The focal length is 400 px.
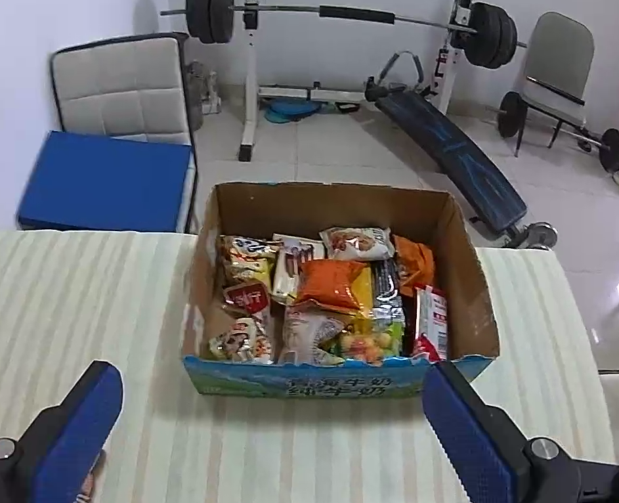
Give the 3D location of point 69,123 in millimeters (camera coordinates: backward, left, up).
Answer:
(-969, 679, 373)

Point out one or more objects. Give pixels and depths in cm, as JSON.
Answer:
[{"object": "orange bag", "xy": [330, 284], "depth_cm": 45.7}, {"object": "barbell rack", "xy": [346, 15], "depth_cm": 148.6}, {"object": "sit-up bench", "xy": [451, 146], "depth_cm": 167.8}, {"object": "blue mat", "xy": [107, 189], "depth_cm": 90.0}, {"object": "striped tablecloth", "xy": [18, 317], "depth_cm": 47.2}, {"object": "open cardboard box", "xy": [471, 258], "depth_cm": 46.9}]

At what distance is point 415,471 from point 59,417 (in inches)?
16.79

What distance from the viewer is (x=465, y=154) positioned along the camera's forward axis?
166.6cm

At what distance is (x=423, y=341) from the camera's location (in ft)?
1.473

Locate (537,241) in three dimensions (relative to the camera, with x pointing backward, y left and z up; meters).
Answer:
(-1.531, -0.973, 0.041)

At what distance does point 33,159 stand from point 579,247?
2182mm

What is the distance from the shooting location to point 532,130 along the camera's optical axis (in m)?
2.238

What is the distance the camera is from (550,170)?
6.560 feet

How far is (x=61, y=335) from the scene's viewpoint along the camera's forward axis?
46.5cm

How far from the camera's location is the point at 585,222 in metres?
1.765

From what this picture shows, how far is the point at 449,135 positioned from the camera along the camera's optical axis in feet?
5.665

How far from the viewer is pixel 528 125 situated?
223.4 cm

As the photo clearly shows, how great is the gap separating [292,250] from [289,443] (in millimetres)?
246

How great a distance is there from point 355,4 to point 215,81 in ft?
2.731

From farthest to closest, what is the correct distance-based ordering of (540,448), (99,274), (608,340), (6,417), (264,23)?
(264,23) > (608,340) > (99,274) > (6,417) > (540,448)

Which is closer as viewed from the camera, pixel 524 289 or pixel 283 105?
pixel 524 289

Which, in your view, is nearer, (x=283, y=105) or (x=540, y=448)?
(x=540, y=448)
